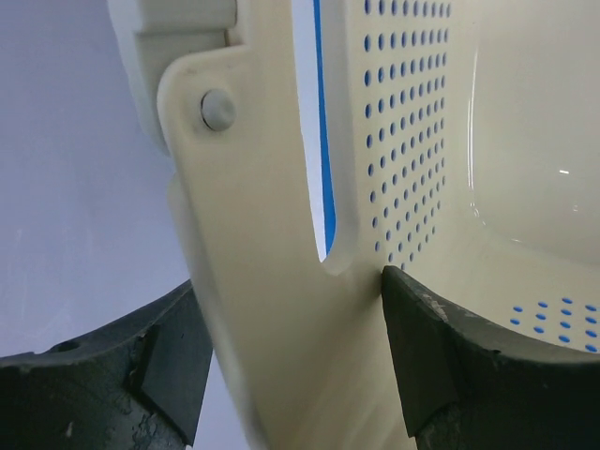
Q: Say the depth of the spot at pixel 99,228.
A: Its depth is about 0.285m.
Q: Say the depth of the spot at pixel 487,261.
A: Its depth is about 0.223m.
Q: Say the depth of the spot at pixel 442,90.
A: Its depth is about 0.187m.
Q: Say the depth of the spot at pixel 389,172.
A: Its depth is about 0.143m.
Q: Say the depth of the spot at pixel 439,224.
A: Its depth is about 0.200m.
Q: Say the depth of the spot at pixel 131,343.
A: Its depth is about 0.075m.
